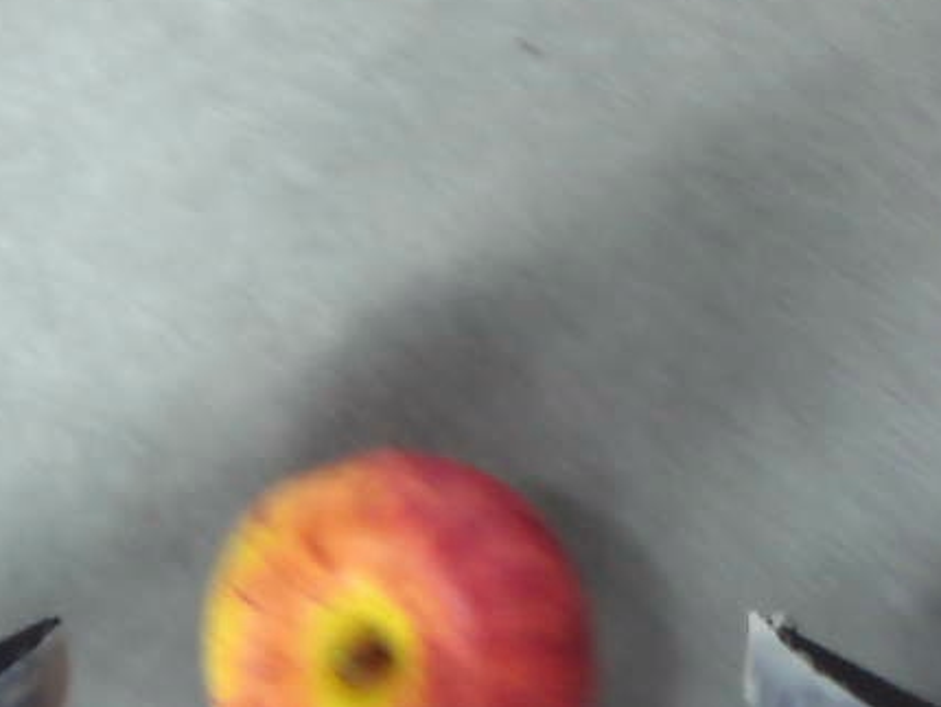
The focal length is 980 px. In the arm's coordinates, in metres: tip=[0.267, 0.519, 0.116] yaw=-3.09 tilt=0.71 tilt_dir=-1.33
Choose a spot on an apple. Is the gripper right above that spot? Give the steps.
Apple: at (401, 655)
Going straight down, the gripper lands at: (450, 670)
Gap right in the image ≈ -0.009 m
Gap up in the image ≈ 0.002 m
Image right, in the arm's axes = (cos(yaw), sin(yaw)) = (cos(-3.09), sin(-3.09)) = (-0.999, -0.052)
Image up, in the arm's axes = (-sin(yaw), cos(yaw)) = (0.052, -0.999)
Move = gap right · image right + gap up · image up = -0.009 · (-0.999, -0.052) + 0.002 · (0.052, -0.999) = (0.009, -0.002) m
New position = tip + move = (0.267, 0.519) + (0.009, -0.002) = (0.276, 0.517) m
Distance to move = √(0.009² + (-0.002)²) = 0.009 m
Lined up (within 0.02 m)? 0.009 < 0.02, so yes
